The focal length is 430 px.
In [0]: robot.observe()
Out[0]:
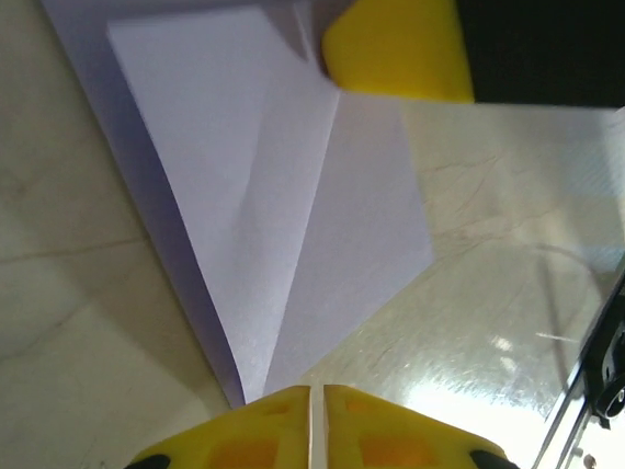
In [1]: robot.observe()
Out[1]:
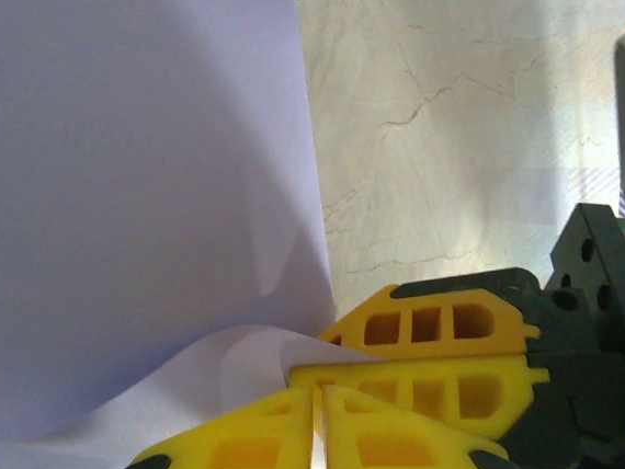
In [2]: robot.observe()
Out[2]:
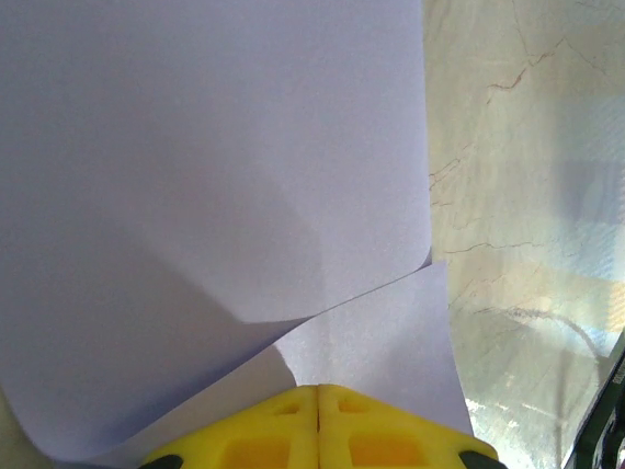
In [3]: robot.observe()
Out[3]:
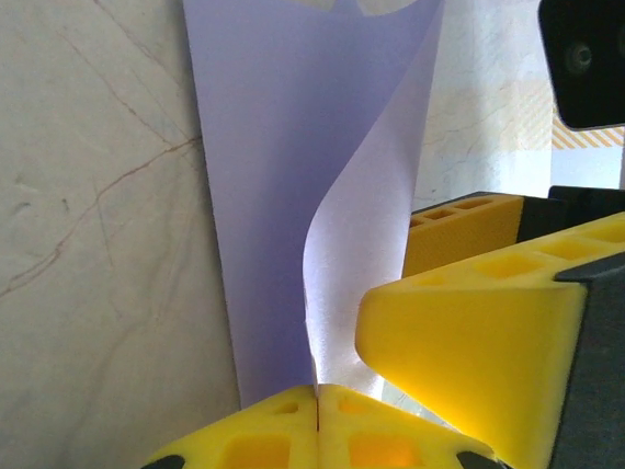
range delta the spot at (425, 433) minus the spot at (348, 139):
-3.6 cm
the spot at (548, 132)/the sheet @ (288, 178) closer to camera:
the sheet @ (288, 178)
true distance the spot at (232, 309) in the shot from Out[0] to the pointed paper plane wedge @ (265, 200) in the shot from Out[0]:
2.9 cm
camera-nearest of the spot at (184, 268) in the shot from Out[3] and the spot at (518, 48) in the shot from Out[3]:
the spot at (184, 268) in the shot from Out[3]
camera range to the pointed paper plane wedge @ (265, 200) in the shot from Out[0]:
11.1 cm
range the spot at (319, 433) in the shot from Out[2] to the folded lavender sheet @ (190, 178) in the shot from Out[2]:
4.6 cm
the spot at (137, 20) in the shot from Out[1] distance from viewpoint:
8.7 cm
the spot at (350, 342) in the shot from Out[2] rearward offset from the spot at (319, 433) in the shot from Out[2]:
3.2 cm
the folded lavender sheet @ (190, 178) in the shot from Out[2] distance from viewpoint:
6.8 cm
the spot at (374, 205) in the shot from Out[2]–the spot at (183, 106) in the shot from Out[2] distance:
5.0 cm
